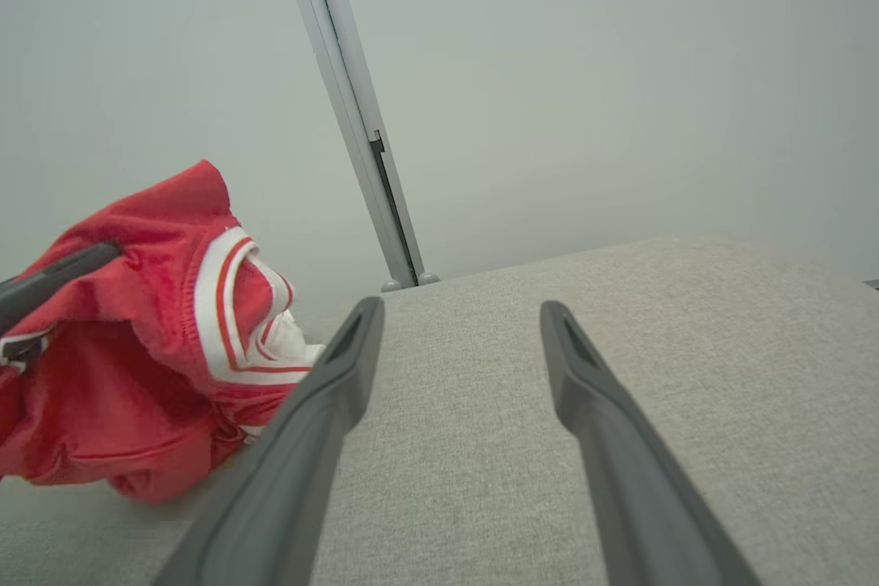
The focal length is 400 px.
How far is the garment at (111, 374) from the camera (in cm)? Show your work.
True size ~ 14.1 cm
Edges: (38, 258), (185, 490)
Size in the image = sqrt((185 - 38)**2 + (490 - 258)**2) = 275 px
Depth = focal length * true size / size in the image = 400 * 14.1 / 275 = 20.5 cm
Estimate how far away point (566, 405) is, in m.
0.08
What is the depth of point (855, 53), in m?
0.54
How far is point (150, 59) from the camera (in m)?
0.55
